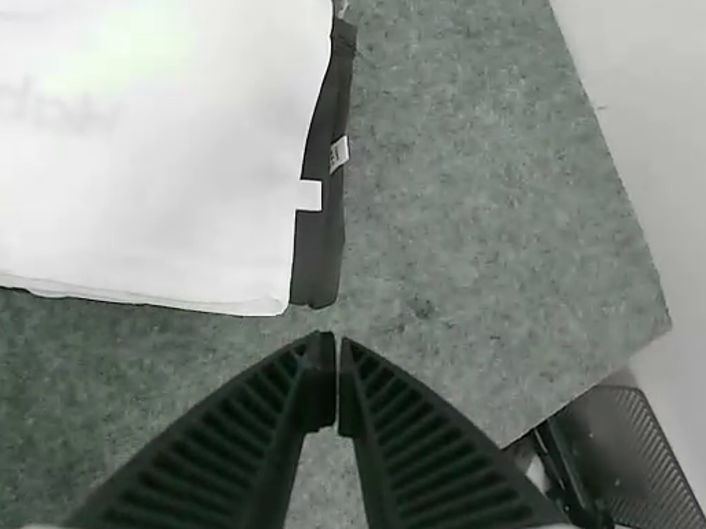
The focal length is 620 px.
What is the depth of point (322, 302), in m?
0.30
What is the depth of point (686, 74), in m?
0.40
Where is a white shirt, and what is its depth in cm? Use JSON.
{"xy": [129, 113], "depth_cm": 25.9}
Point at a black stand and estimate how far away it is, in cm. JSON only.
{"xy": [627, 469], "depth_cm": 86.1}
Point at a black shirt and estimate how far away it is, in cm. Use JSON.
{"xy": [320, 216], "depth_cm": 28.4}
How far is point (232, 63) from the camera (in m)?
0.27
